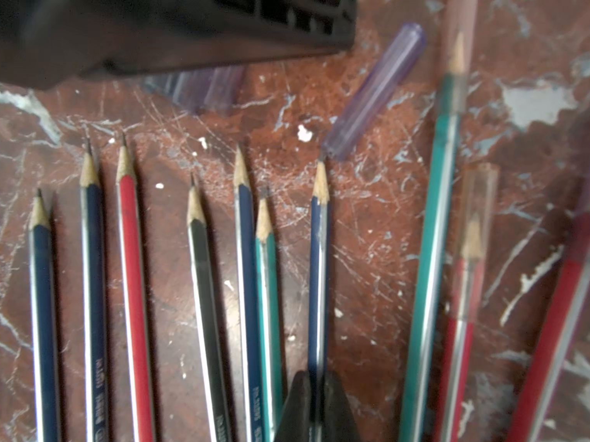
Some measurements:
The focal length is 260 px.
**Question:** How far are the fingers' ends from the teal pencil at (272, 401), in inches? Number only.
**Answer:** 0.7

**Question:** Can you tell me the distance from the gripper's fingers to the dark blue pencil at (40, 235), in inches? Number only.
**Answer:** 5.3

